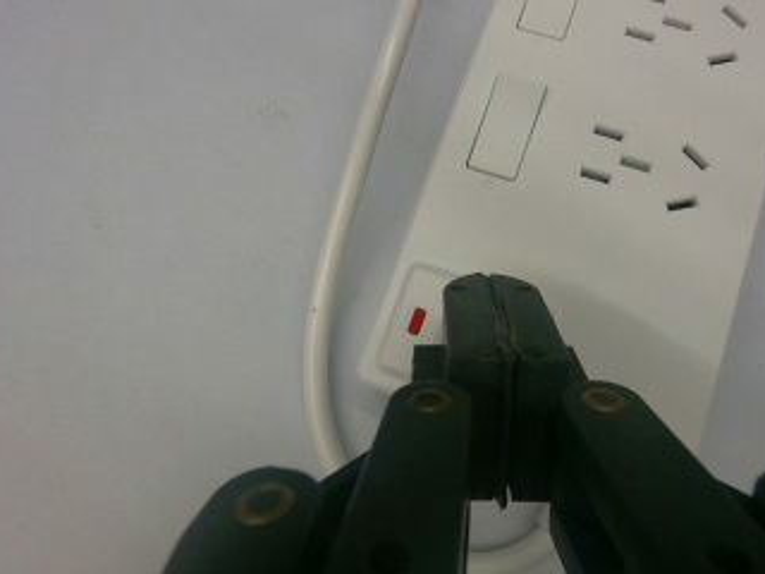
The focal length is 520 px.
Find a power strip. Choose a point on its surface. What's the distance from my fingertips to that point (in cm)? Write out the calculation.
Where the fingertips would meet: at (482, 326), depth: about 11.2 cm
Power strip: at (596, 185), depth: about 13.3 cm
Forward = object depth - fingertip depth = 13.3 - 11.2 = 2.1 cm
Right of the fingertips: about 3.1 cm
Down from the fingertips: about -3.5 cm
Straight-line distance = sqrt(forward^2 + right^2 + down^2) = sqrt(2.1^2 + 3.1^2 + (-3.5)^2) = 5.1 cm
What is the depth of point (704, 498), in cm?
5.5
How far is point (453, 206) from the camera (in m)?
0.13
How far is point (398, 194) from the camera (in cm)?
16.1
